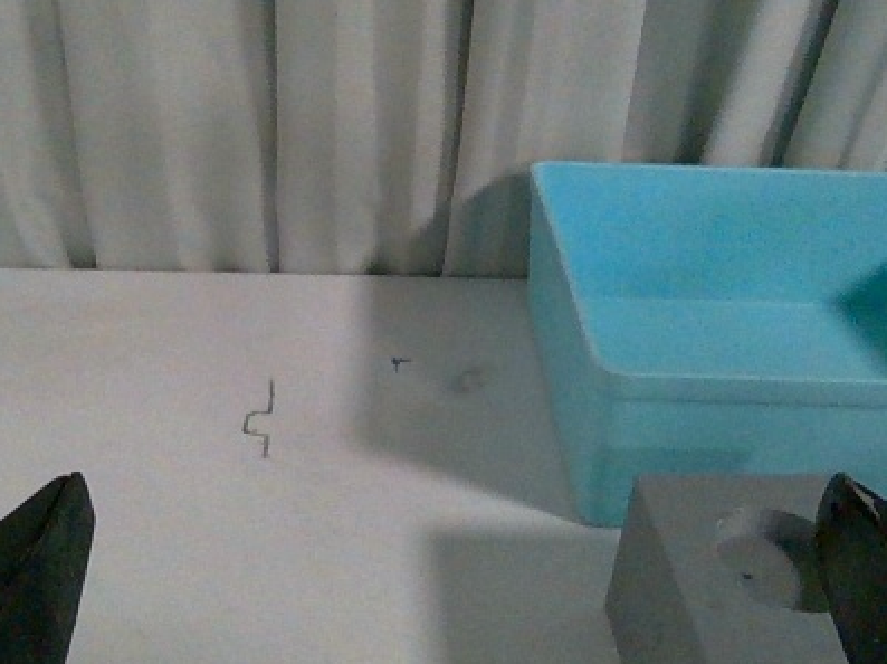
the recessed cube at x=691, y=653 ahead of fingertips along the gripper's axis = 124 millimetres
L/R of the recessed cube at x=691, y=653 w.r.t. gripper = right
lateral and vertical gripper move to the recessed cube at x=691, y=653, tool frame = right by 106 millimetres; down by 188 millimetres
